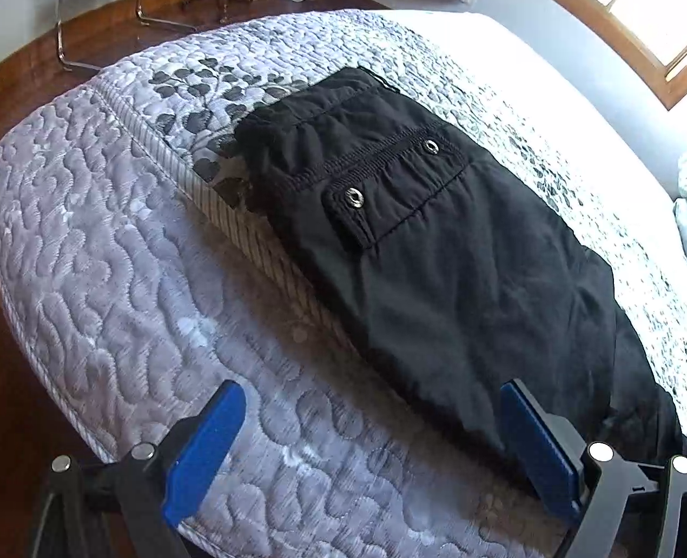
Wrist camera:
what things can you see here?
a folded black garment on a quilted bed, two gripper fingers with blue pads, some metal chair-like legs and part of a window.
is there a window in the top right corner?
yes, part of one
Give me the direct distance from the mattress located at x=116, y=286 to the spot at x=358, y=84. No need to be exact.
10 inches
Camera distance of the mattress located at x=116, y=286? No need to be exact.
7 inches
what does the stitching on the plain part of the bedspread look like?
it's quilted in wavy, squiggly curves.
